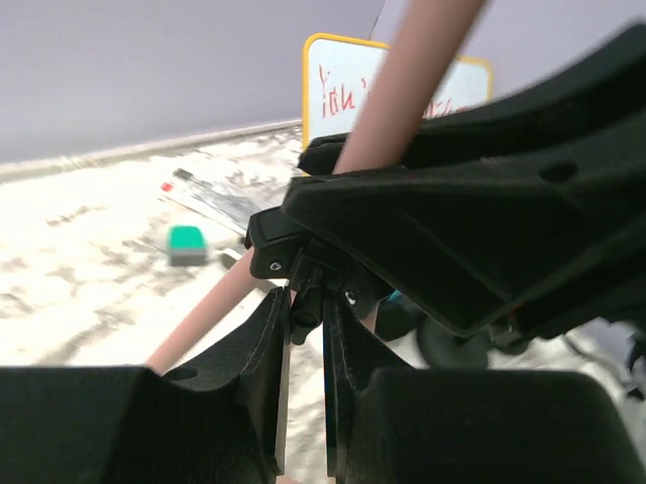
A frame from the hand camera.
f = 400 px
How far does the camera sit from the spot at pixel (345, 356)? Somewhere near 8.1 cm.
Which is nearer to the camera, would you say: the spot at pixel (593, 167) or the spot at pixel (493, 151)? Closer: the spot at pixel (593, 167)
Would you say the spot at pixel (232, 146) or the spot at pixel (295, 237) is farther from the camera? I think the spot at pixel (232, 146).
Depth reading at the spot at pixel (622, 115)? About 12.8 cm.
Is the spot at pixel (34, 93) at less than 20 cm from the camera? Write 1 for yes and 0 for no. 0
